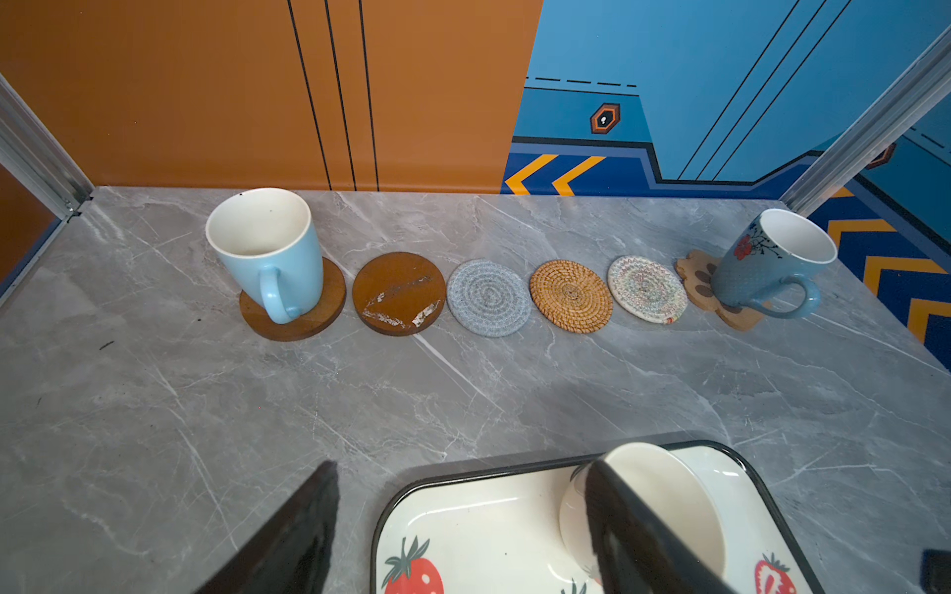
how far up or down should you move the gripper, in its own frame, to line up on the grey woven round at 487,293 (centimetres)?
down by 10.0
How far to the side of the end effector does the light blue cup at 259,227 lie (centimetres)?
left by 19.5
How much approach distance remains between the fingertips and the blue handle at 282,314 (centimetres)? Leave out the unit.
17.9
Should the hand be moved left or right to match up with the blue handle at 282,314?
left
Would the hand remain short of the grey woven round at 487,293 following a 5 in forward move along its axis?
Yes
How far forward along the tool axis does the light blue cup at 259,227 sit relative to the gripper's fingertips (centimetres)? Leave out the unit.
25.8
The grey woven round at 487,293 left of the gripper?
No
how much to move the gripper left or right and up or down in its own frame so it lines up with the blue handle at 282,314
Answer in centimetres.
left by 14.6 / down by 5.2
